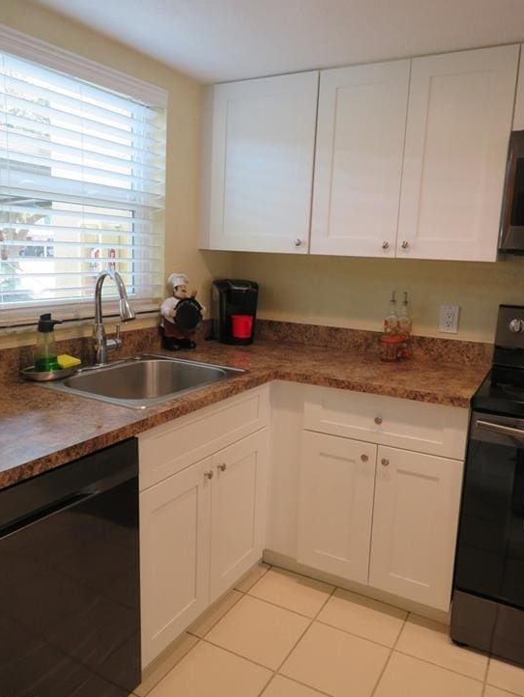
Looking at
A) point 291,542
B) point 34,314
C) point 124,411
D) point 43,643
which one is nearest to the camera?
point 43,643

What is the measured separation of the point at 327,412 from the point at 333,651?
82cm

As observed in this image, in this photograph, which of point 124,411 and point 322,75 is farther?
point 322,75

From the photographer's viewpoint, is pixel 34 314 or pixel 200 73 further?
pixel 200 73

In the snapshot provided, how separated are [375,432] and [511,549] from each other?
1.88 ft

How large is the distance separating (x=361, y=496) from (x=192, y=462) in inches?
27.4

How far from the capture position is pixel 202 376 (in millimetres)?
2084

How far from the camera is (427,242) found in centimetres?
199

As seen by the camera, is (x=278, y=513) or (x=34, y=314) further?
(x=278, y=513)

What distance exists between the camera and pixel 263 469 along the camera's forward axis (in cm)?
211

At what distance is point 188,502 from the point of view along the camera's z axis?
1.67m

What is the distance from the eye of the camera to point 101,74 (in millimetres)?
1893

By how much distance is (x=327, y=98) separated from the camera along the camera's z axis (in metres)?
2.09

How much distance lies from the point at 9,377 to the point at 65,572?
75 cm

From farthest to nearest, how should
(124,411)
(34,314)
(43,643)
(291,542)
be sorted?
(291,542) > (34,314) > (124,411) > (43,643)

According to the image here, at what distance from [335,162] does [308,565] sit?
1659 mm

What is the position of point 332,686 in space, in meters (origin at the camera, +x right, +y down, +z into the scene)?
(0.22, 1.07, 1.64)

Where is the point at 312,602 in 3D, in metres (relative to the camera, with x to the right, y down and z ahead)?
(0.20, 0.99, 2.04)

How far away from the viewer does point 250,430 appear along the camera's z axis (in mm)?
1980

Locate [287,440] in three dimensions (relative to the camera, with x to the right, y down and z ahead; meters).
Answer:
(0.10, 0.37, 2.11)

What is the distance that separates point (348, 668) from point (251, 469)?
734 mm

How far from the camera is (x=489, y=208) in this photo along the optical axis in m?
1.87

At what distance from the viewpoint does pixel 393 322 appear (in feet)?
7.38
